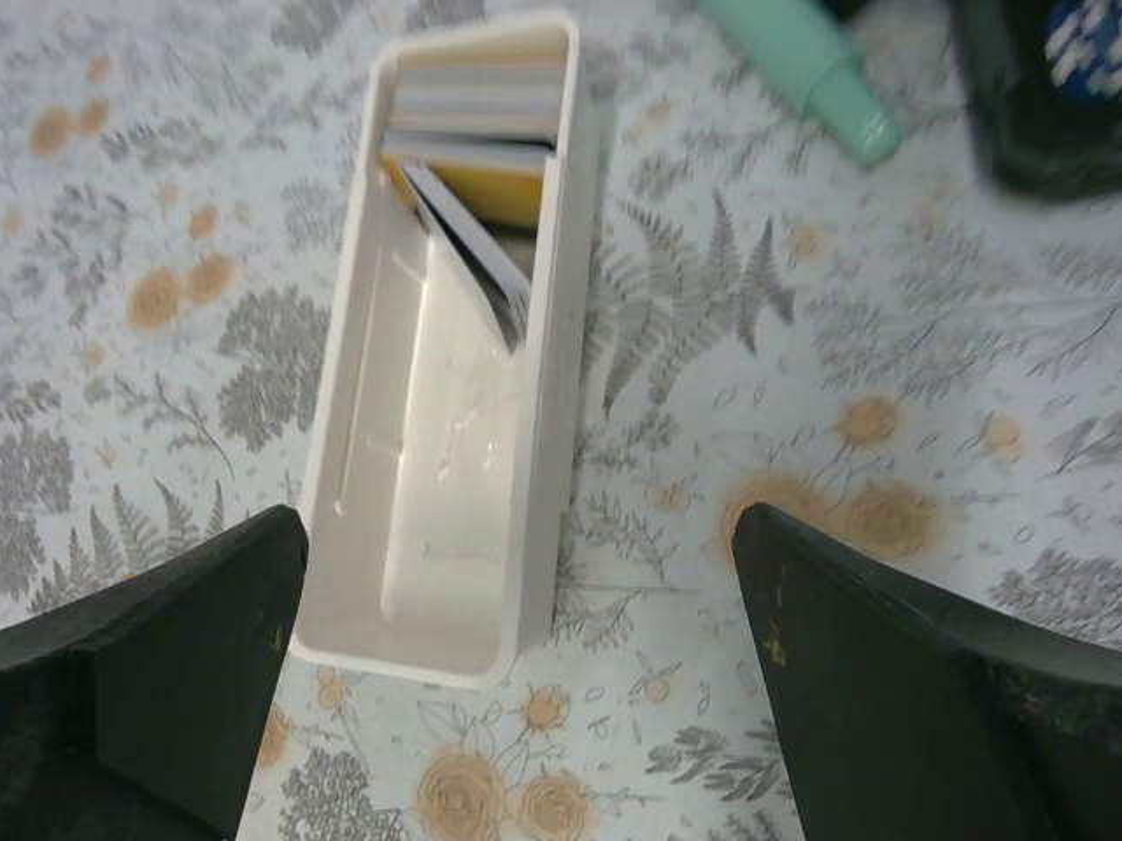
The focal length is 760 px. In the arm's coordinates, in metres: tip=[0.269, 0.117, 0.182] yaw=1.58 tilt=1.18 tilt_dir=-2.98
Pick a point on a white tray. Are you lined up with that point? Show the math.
White tray: pixel (446, 416)
Spot straight below the gripper: (676, 582)
Offset right in the picture ≈ -0.100 m
Offset up in the picture ≈ 0.079 m
Picture right, in the arm's axes = (cos(yaw), sin(yaw)) = (cos(1.58), sin(1.58)) = (-0.009, 1.000)
Picture up, in the arm's axes = (-sin(yaw), cos(yaw)) = (-1.000, -0.009)
Move = offset right · picture right + offset up · picture up = -0.100 · (-0.009, 1.000) + 0.079 · (-1.000, -0.009) = (-0.078, -0.101) m
New position = tip + move = (0.269, 0.117) + (-0.078, -0.101) = (0.191, 0.016) m
Length of the move = √((-0.078)² + (-0.101)²) = 0.128 m
Lined up (within 0.02 m)? 0.128 ≥ 0.02, so no
